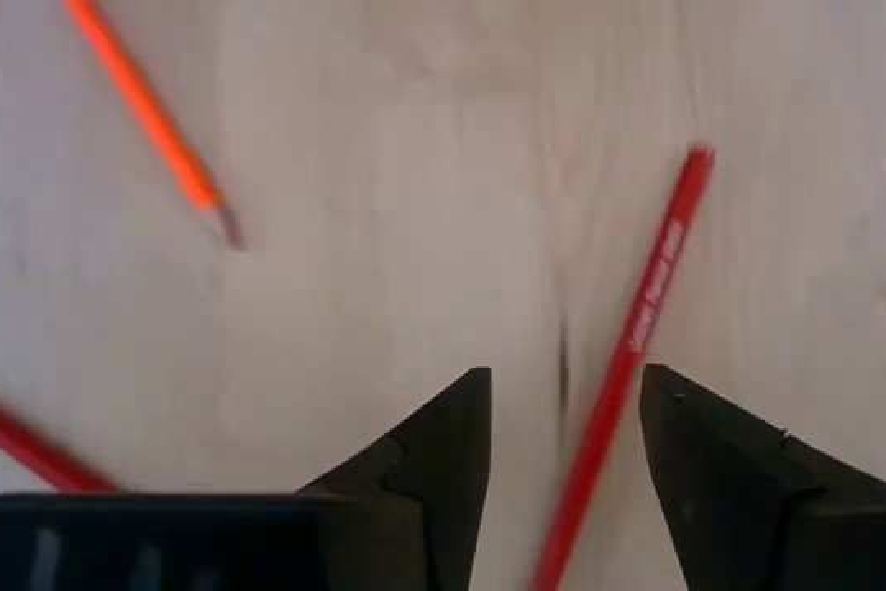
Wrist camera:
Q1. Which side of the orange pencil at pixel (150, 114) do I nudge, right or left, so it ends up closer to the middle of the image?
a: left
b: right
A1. a: left

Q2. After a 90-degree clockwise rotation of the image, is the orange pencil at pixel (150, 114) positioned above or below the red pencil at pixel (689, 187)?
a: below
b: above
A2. b: above

